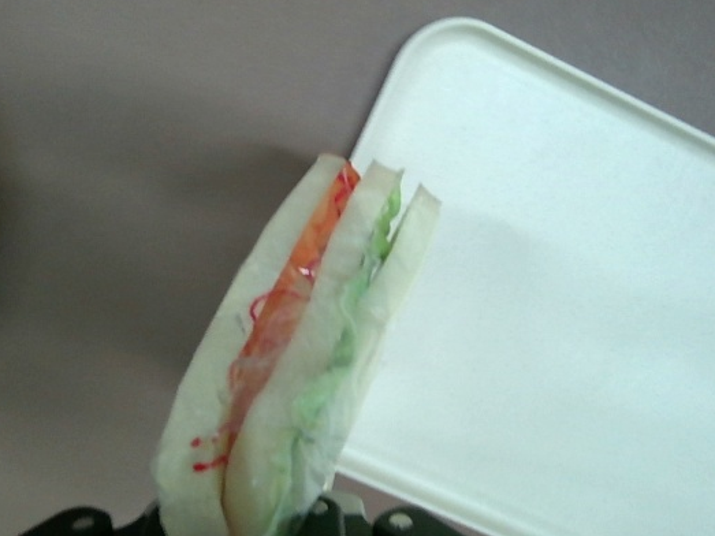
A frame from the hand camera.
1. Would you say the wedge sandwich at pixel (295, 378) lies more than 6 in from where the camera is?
no
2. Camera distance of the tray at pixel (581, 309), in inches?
approximately 12.5 in
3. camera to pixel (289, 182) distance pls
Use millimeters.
approximately 300 mm
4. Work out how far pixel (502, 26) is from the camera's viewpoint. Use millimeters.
approximately 277 mm
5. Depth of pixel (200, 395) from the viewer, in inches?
approximately 4.2 in
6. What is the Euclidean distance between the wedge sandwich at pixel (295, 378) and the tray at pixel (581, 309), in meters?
approximately 0.254 m
